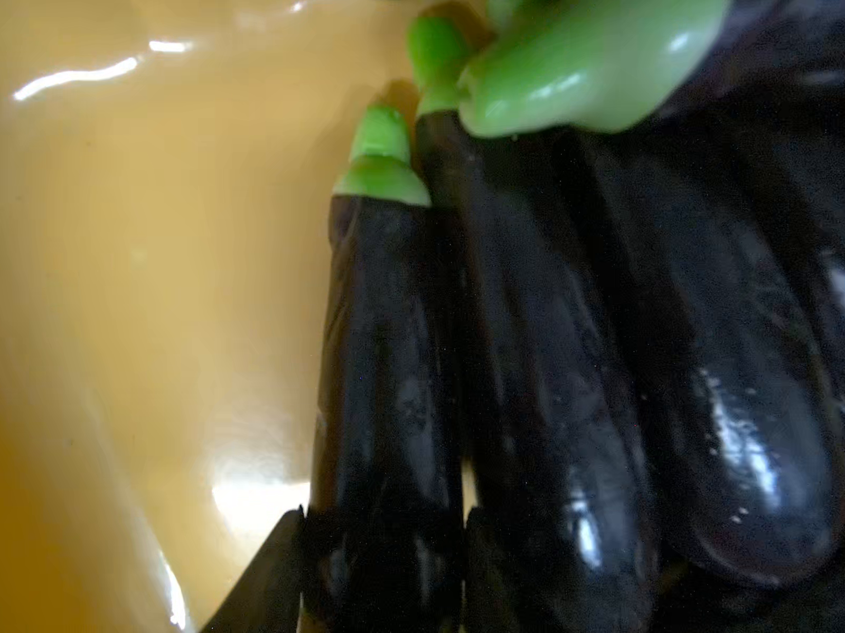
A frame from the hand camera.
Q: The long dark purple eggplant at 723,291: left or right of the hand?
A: Right.
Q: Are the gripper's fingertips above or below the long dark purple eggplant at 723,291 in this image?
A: Below.
